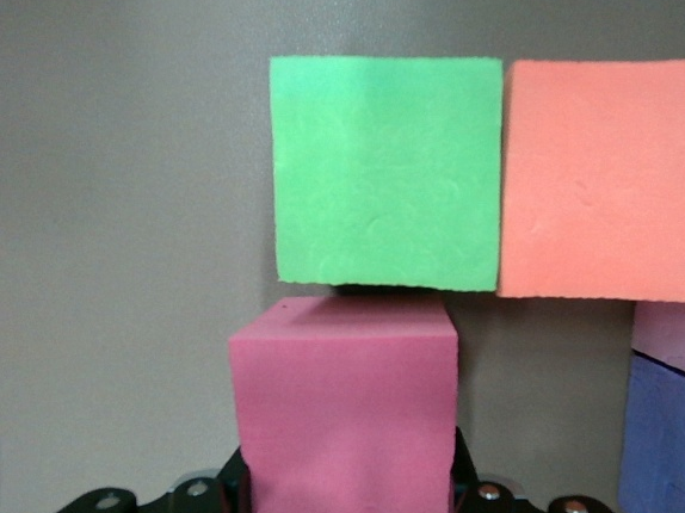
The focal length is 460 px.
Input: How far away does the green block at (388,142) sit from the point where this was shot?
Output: Approximately 4.6 in.
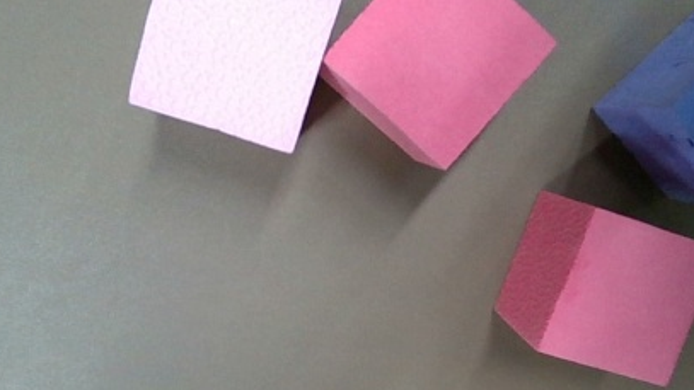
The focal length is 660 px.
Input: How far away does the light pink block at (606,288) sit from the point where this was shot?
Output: Approximately 10.1 in.
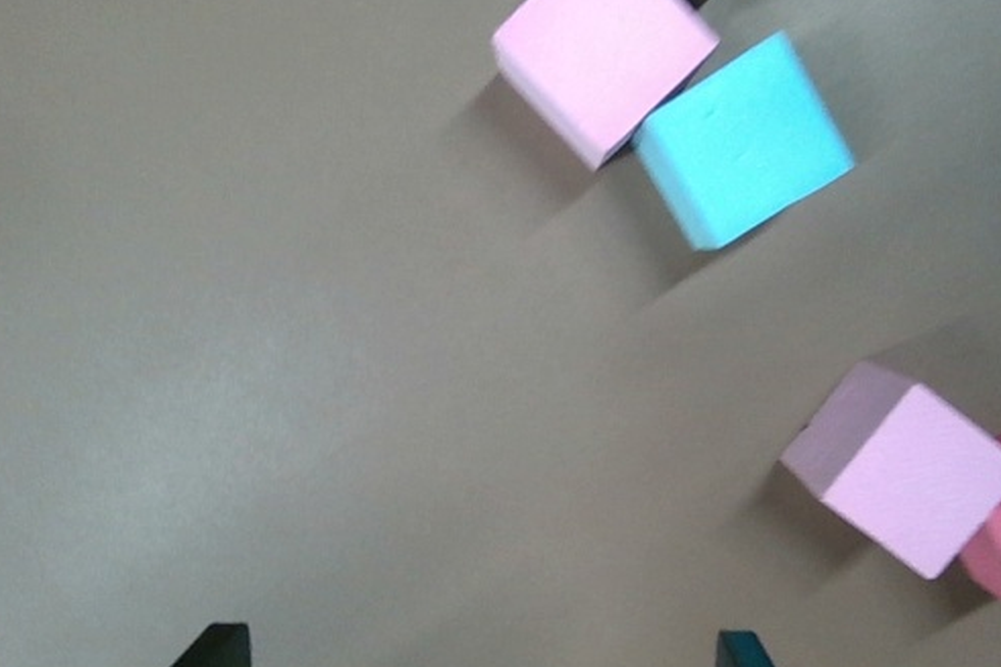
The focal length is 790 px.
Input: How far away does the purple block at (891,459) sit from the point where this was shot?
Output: Approximately 12.4 in.
